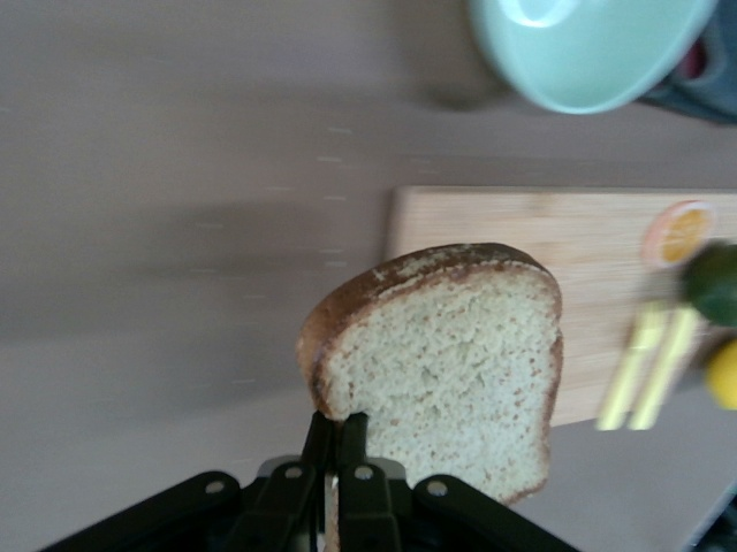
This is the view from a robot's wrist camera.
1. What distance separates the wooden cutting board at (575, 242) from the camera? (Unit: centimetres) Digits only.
32.2
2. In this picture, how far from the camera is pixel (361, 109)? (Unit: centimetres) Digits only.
24.6
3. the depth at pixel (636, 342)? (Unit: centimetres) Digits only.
38.7
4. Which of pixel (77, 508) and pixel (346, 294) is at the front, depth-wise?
pixel (346, 294)
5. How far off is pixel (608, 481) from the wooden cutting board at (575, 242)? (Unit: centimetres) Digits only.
38.7
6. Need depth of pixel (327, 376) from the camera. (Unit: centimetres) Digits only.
14.1
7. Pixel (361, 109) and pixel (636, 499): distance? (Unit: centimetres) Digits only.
64.2
